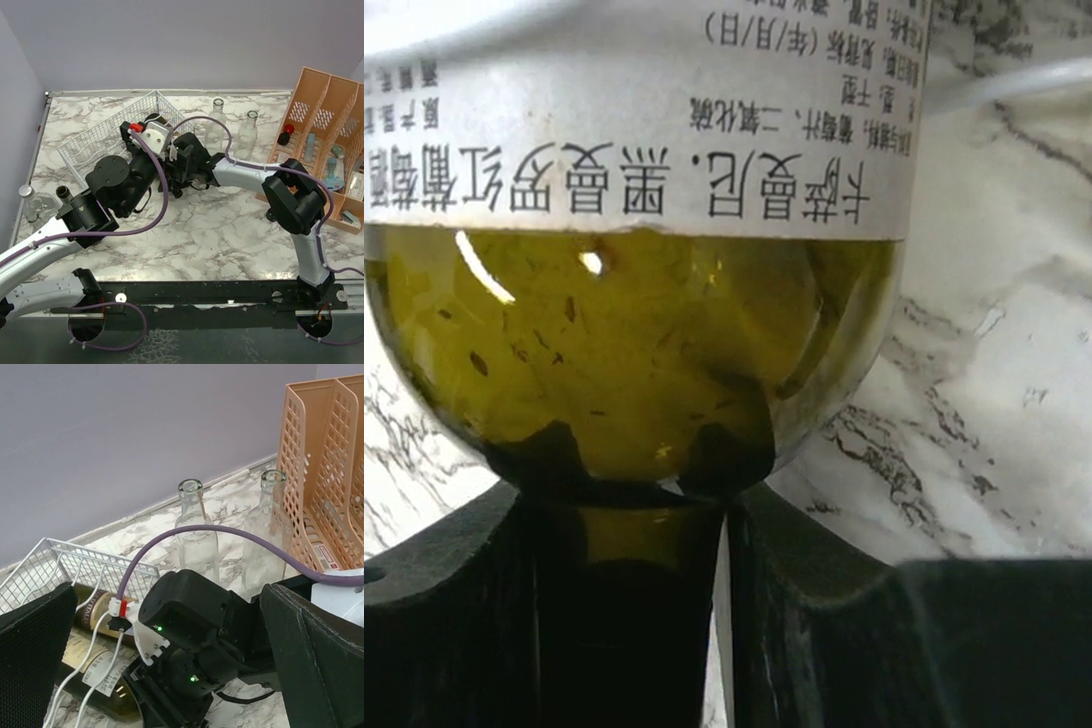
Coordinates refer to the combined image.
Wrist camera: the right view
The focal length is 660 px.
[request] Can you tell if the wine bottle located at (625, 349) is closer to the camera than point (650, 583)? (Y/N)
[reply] Y.
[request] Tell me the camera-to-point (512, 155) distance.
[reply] Roughly 0.07 meters.
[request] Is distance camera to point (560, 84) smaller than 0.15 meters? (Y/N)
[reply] Y.
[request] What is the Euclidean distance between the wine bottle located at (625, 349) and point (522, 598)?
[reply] Roughly 0.04 meters.
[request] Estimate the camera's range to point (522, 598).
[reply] Roughly 0.09 meters.
